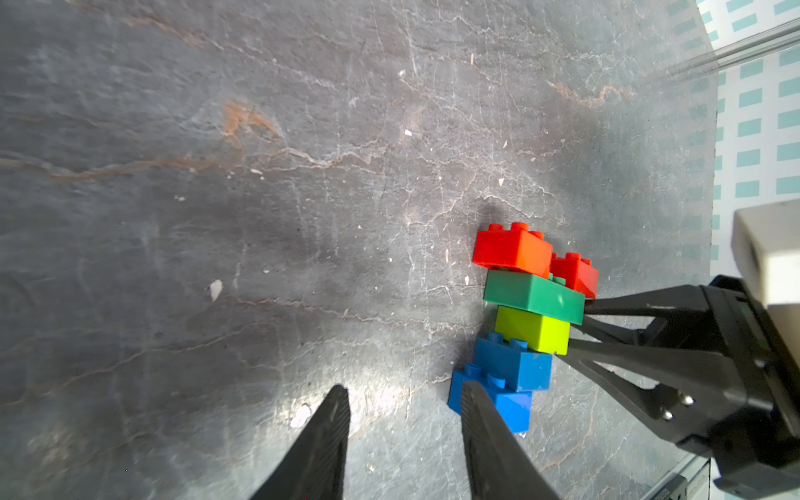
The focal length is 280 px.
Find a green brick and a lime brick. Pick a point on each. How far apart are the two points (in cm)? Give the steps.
Green brick: pixel (521, 290), depth ≈ 15.7 cm
Lime brick: pixel (534, 328), depth ≈ 16.2 cm
Gap in the image plane ≈ 2.4 cm
Depth gap = 16.2 - 15.7 = 0.5 cm
Distance = √(gap in the image plane² + depth gap²) = √(2.4² + 0.5²) = 2.5 cm
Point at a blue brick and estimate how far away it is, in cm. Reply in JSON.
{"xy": [504, 358], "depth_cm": 15.7}
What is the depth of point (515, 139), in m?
0.196
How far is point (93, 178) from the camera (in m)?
0.083
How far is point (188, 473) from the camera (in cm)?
9.6
